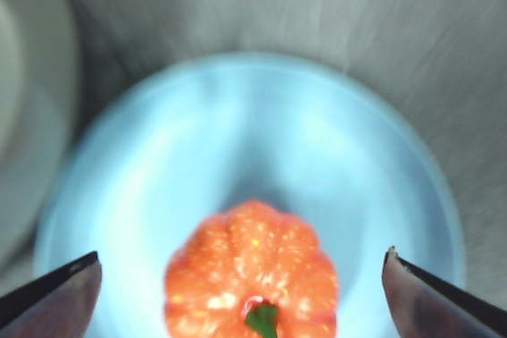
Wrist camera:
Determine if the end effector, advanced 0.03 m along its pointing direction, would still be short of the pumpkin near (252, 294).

No.

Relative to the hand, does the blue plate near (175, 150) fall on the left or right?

Left.

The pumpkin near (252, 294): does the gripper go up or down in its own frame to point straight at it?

Down.

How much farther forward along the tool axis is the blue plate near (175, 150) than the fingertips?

9.8 cm.

